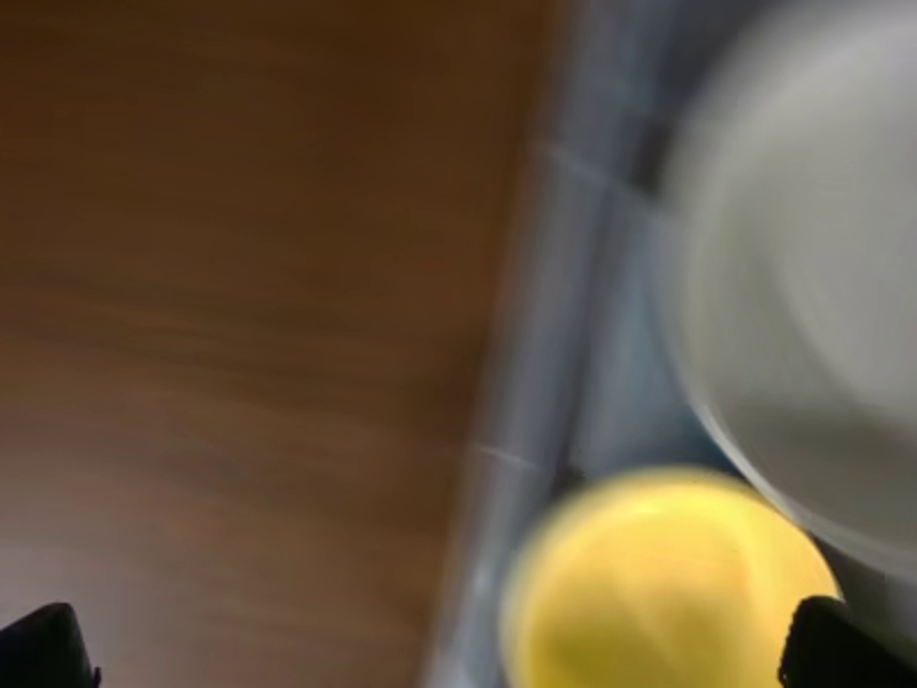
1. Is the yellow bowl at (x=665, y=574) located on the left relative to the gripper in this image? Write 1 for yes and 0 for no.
0
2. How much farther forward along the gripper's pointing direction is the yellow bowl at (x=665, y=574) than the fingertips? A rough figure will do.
~18 cm.
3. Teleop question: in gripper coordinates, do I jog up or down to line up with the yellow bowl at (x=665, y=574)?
Down.
